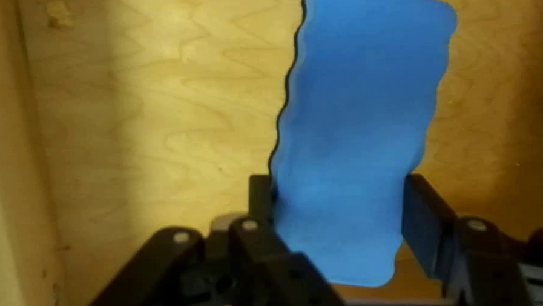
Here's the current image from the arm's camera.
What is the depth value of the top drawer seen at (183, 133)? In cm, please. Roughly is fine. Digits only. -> 26
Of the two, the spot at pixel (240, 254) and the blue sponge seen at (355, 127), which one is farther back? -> blue sponge seen at (355, 127)
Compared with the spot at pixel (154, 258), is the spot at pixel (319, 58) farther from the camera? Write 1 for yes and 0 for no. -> 1
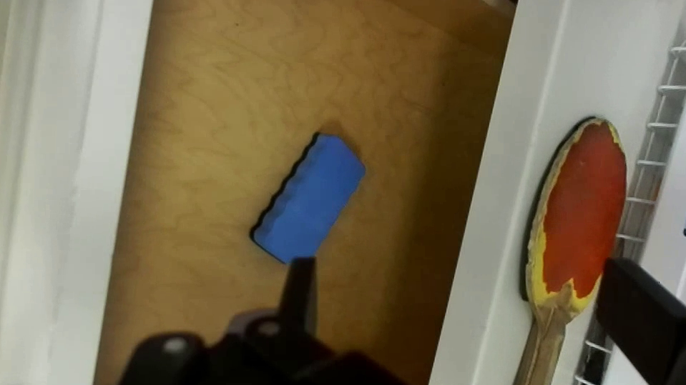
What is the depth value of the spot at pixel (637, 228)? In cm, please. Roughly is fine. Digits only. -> 48
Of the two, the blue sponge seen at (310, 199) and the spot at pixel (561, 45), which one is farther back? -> blue sponge seen at (310, 199)
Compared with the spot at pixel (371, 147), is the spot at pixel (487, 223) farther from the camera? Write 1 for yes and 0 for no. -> 0
